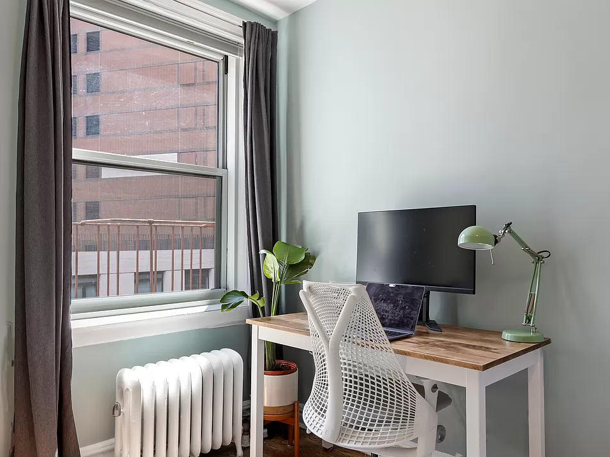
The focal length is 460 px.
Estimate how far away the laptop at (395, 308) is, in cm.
201.8
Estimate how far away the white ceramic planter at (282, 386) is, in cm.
249.2
